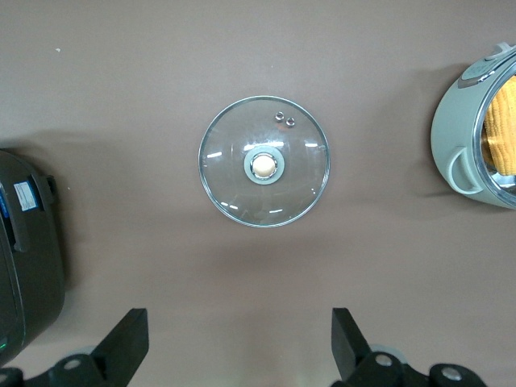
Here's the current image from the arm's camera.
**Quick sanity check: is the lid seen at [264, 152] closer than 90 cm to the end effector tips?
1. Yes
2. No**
1.

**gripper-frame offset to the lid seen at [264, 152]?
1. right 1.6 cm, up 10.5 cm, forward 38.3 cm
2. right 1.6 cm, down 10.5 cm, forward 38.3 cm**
1.

